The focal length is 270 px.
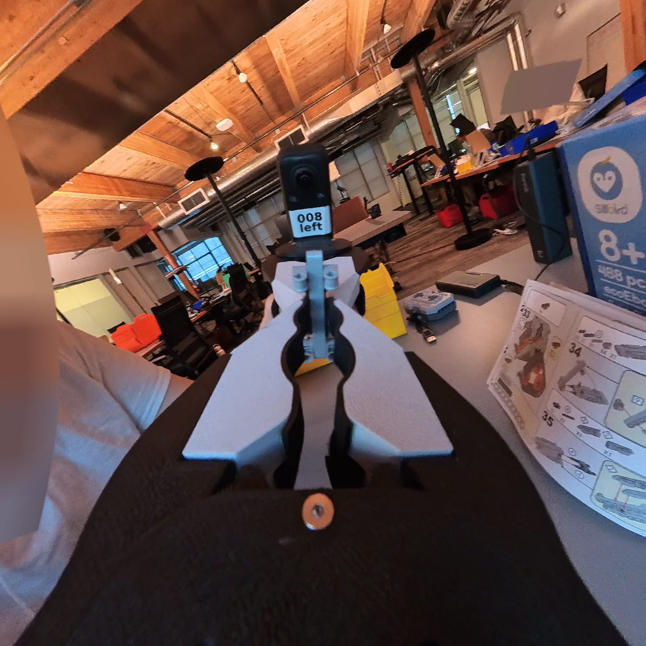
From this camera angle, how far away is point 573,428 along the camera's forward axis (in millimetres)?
187

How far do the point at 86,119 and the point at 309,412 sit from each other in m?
3.643

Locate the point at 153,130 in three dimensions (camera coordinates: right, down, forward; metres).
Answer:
(-2.674, -3.047, 4.287)

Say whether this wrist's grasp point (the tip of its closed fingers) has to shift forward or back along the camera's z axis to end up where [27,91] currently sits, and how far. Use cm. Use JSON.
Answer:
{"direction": "forward", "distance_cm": 215.1}

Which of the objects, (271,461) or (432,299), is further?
(432,299)

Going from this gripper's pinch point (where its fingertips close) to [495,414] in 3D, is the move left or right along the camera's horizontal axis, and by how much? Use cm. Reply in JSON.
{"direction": "right", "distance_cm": 18.3}

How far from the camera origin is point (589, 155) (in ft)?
0.517

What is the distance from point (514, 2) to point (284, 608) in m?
8.248

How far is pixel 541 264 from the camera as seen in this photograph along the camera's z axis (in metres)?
0.505

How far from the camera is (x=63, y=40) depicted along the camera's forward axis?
2165mm

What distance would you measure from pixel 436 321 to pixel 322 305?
42.0cm

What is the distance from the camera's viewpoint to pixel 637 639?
0.450ft

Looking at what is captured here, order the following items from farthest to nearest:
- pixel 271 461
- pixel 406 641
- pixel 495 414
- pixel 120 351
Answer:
pixel 120 351
pixel 495 414
pixel 271 461
pixel 406 641

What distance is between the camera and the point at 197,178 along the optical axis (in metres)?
2.702

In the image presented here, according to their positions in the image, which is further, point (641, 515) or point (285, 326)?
point (641, 515)

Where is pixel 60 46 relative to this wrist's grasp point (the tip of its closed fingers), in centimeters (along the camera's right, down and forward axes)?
(-211.3, -221.0, 203.0)

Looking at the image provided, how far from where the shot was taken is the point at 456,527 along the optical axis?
0.048 metres

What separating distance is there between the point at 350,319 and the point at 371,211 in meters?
2.432

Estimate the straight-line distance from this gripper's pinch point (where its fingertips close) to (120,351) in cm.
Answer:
38.1

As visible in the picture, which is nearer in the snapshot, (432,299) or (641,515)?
(641,515)

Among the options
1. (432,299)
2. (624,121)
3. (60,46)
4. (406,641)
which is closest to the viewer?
(406,641)

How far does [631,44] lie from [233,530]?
149.65 inches

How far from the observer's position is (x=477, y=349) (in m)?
0.385

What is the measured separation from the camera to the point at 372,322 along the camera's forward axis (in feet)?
1.668

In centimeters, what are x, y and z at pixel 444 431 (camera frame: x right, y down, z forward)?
(3.1, 2.7, 6.8)

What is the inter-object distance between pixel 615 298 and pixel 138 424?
1.681ft

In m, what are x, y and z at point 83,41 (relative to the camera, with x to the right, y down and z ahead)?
(-1.912, -2.251, 2.165)
